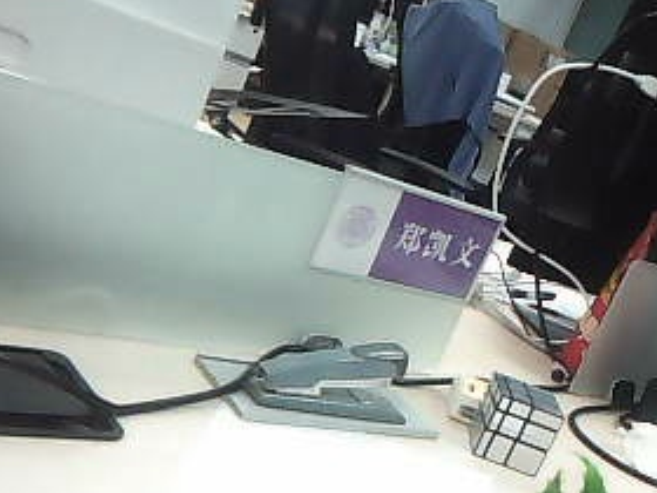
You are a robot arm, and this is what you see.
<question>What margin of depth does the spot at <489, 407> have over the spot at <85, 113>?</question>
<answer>roughly 12.1 cm</answer>
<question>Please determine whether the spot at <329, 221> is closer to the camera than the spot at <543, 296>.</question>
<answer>yes</answer>
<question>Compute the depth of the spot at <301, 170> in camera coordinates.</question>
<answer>roughly 82.9 cm</answer>
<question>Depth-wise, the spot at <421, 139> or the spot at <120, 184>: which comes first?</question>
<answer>the spot at <120, 184></answer>
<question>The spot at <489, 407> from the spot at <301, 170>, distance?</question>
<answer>roughly 24.2 cm</answer>
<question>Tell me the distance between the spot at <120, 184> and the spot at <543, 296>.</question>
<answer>roughly 70.4 cm</answer>
